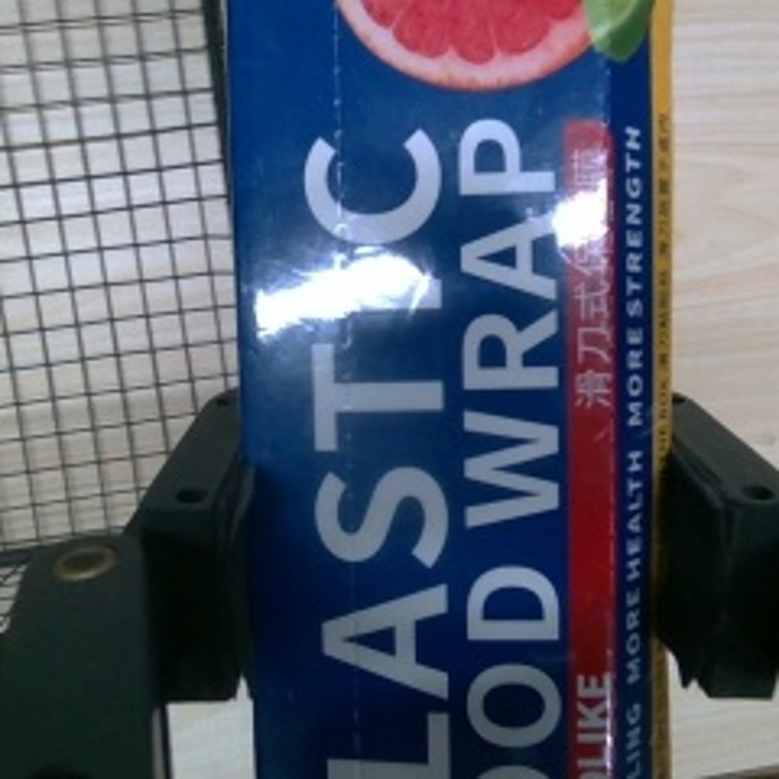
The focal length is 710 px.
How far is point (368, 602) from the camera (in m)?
0.079
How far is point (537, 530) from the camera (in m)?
0.078
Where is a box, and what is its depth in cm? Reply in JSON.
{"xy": [449, 141], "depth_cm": 7.5}
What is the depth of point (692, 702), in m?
0.310
